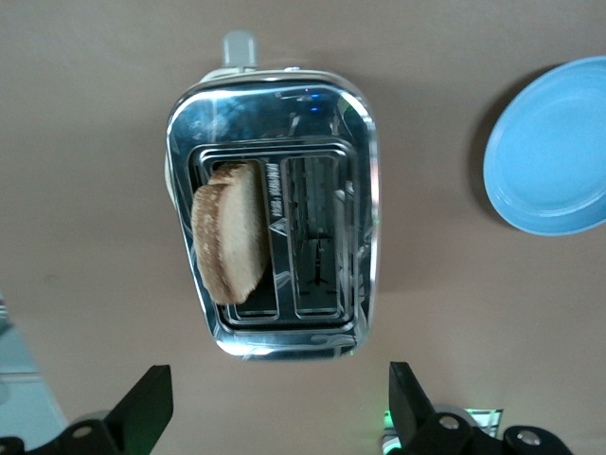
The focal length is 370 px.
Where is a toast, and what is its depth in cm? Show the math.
Position in the image: (229, 229)
Edge pixels: (221, 166), (239, 303)
Apparent size = sqrt((239 - 221)^2 + (303 - 166)^2) = 138 px
Actual size: about 10.3 cm
Depth = focal length * actual size / apparent size = 370 * 10.3 / 138 = 27.6 cm
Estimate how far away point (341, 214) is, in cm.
28.1
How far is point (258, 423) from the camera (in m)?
0.645
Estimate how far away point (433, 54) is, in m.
0.392
